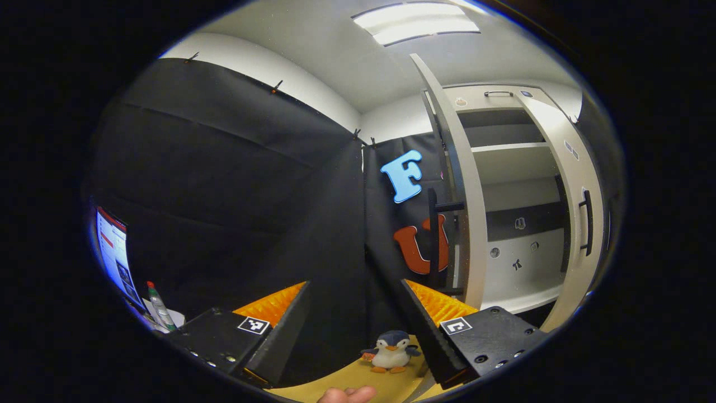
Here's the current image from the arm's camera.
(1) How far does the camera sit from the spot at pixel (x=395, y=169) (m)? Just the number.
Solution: 1.052
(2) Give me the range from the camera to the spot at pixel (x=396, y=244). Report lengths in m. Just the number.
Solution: 0.998
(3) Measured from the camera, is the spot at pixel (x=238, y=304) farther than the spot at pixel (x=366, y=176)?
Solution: No.
